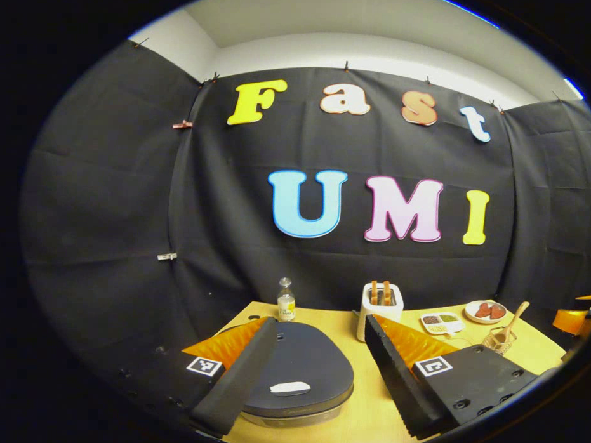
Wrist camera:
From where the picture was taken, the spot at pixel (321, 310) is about 78.9 centimetres away.
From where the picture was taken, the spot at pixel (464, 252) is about 65.8 centimetres away.
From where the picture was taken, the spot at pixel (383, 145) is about 76.5 centimetres away.
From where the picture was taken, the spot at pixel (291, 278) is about 81.3 centimetres away.
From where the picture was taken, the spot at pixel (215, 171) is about 88.4 centimetres away.
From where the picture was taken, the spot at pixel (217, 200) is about 87.2 centimetres away.
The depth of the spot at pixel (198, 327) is 83.3 centimetres.
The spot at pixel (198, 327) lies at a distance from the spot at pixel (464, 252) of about 136.1 centimetres.
